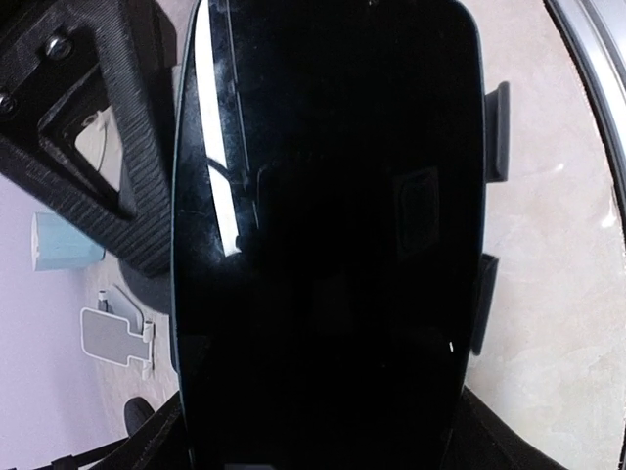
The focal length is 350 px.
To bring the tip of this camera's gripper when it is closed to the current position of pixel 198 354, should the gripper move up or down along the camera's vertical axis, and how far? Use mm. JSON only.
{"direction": "up", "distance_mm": 22}

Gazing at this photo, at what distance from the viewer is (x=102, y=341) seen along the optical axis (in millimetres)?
341

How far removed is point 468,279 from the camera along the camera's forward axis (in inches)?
3.00

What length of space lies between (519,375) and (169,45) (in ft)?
0.649

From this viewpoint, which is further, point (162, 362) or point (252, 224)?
point (162, 362)

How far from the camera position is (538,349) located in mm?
134

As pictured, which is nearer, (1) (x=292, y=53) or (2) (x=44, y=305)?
(1) (x=292, y=53)

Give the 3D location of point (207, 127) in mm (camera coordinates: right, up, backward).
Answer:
(-23, 23, -70)

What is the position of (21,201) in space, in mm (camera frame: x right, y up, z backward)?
(-537, 63, -472)

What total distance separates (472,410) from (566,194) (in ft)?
0.368

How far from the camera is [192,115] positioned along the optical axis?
0.069m

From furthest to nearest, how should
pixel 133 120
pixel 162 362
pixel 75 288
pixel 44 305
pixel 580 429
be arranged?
pixel 75 288 > pixel 44 305 > pixel 162 362 > pixel 580 429 > pixel 133 120

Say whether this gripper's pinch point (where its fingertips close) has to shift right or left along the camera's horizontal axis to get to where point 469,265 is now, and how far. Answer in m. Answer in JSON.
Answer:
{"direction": "right", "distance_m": 0.035}

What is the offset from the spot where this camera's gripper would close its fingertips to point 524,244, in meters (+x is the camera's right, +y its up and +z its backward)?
(0.097, 0.047, -0.047)

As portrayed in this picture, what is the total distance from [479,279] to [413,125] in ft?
0.129

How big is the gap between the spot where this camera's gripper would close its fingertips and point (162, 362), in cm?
31.5

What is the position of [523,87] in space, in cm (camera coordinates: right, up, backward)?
(10.4, 7.3, -13.8)

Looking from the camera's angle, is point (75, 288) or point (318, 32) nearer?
point (318, 32)

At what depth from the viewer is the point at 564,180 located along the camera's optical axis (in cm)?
12.9

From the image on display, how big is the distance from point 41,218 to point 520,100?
1.732ft

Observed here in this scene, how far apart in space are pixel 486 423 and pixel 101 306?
479mm

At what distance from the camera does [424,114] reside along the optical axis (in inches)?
2.85

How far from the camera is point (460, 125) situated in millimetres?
71

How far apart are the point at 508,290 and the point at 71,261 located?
1.682 feet

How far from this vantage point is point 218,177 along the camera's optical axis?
0.072 meters

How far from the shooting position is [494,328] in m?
0.149

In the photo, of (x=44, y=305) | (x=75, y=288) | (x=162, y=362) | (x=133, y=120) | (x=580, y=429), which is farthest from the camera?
(x=75, y=288)
